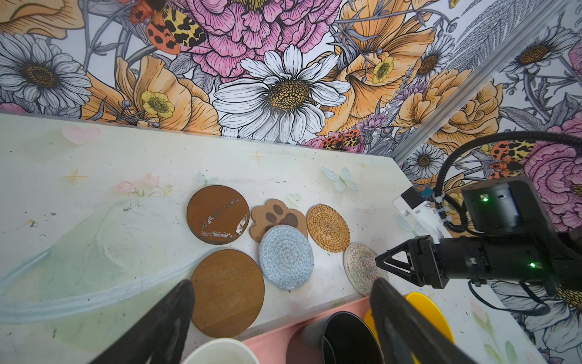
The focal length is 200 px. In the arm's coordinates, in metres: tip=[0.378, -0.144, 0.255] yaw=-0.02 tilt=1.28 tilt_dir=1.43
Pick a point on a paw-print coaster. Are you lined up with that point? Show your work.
Paw-print coaster: at (277, 217)
Going straight down, the gripper lands at: (224, 346)
Offset right in the picture ≈ 0.082 m
Offset up in the picture ≈ 0.210 m
Picture right, in the arm's axes = (cos(yaw), sin(yaw)) = (cos(-0.02), sin(-0.02)) = (1.000, -0.020)
Picture up, in the arm's axes = (-sin(yaw), cos(yaw)) = (0.020, 1.000)
Move = offset right × picture right + offset up × picture up = 0.082 × (1.000, -0.020) + 0.210 × (0.020, 1.000) = (0.086, 0.208) m
Target = tip + move = (0.378, -0.144) + (0.086, 0.208) = (0.464, 0.064) m
Distance to move = √(0.086² + 0.208²) = 0.225 m
Lined up (within 0.02 m)? 0.225 ≥ 0.02, so no
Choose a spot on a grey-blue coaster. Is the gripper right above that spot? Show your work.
Grey-blue coaster: at (285, 256)
Going straight down, the gripper lands at: (224, 346)
Offset right in the picture ≈ 0.097 m
Offset up in the picture ≈ 0.133 m
Picture right, in the arm's axes = (cos(yaw), sin(yaw)) = (cos(-0.02), sin(-0.02)) = (1.000, -0.020)
Picture up, in the arm's axes = (-sin(yaw), cos(yaw)) = (0.020, 1.000)
Move = offset right × picture right + offset up × picture up = 0.097 × (1.000, -0.020) + 0.133 × (0.020, 1.000) = (0.100, 0.131) m
Target = tip + move = (0.378, -0.144) + (0.100, 0.131) = (0.478, -0.013) m
Distance to move = √(0.100² + 0.131²) = 0.165 m
Lined up (within 0.02 m)? 0.165 ≥ 0.02, so no
